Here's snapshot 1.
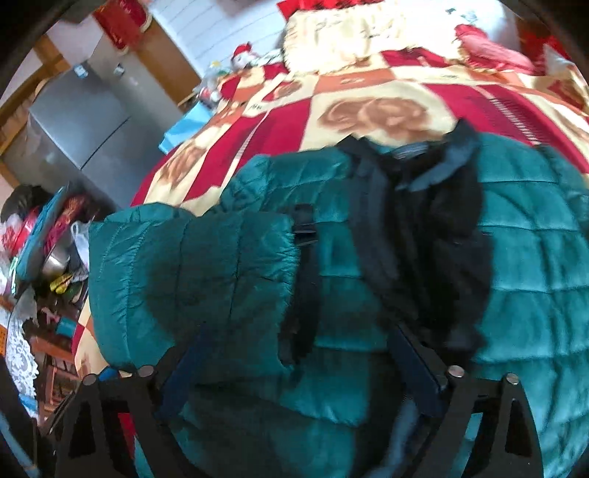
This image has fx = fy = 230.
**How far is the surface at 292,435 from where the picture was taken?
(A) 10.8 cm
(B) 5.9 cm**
(A)

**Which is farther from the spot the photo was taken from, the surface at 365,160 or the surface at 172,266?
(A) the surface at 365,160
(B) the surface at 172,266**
(A)

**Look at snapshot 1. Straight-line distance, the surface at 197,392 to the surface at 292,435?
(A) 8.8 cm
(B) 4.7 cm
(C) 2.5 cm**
(A)

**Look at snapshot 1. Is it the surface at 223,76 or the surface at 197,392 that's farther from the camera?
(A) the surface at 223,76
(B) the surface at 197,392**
(A)

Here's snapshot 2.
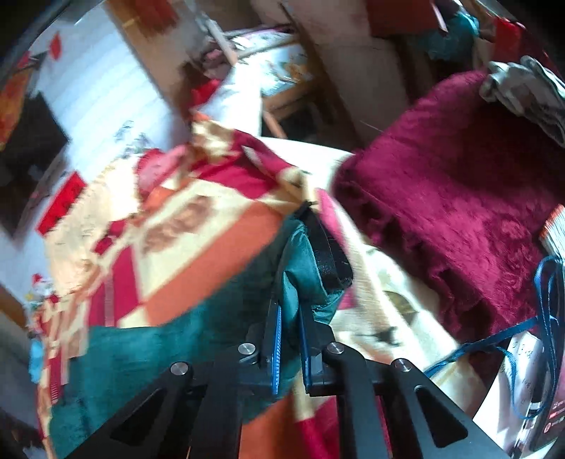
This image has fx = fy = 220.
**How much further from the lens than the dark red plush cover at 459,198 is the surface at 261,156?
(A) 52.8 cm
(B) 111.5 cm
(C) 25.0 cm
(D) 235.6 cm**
(C)

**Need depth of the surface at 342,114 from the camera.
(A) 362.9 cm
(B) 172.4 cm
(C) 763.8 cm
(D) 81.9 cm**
(D)

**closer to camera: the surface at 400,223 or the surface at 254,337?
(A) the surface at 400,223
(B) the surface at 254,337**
(B)

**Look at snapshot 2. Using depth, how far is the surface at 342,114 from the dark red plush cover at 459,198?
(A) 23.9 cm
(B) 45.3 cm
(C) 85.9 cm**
(C)

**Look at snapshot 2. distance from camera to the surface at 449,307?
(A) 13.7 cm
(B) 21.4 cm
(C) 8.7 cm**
(A)

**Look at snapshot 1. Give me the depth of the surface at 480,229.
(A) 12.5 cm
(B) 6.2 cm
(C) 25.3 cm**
(A)

